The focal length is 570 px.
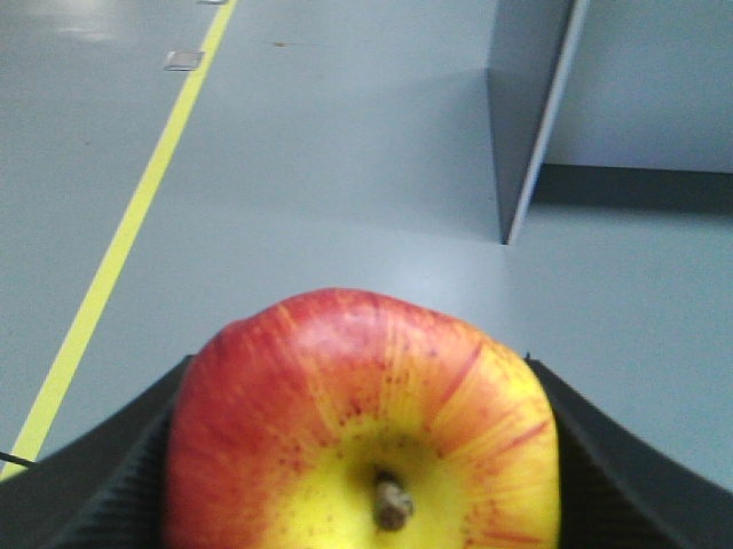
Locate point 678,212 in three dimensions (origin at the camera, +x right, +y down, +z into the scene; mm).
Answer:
(835, -115, 1526)

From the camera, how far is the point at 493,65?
5.875ft

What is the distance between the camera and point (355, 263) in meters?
1.44

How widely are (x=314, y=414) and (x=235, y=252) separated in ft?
4.66

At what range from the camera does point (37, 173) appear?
1677 millimetres

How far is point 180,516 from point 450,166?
161.3 centimetres

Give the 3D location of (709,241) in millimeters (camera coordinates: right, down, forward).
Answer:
(878, -33, 1460)

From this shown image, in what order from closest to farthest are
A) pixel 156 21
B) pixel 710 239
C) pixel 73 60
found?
pixel 710 239 → pixel 73 60 → pixel 156 21

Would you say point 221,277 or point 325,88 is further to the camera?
point 325,88

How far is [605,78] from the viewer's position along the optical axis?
1.44m

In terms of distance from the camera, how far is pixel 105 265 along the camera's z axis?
4.807 ft

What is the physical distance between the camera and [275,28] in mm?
2144

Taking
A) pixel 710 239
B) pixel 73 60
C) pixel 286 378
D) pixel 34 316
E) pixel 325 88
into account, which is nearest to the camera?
pixel 286 378

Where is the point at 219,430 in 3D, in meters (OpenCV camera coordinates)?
(-0.023, 0.028, 0.089)

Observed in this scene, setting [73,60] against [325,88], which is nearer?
[325,88]

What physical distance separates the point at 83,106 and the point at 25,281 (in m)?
0.71

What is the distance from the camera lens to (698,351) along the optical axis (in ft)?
4.15

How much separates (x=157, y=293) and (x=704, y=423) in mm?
1248

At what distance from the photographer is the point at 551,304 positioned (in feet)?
4.42

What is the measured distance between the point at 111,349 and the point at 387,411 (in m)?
1.36

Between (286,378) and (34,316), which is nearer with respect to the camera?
(286,378)

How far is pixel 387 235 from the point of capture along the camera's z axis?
1.49 m

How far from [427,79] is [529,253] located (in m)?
0.79
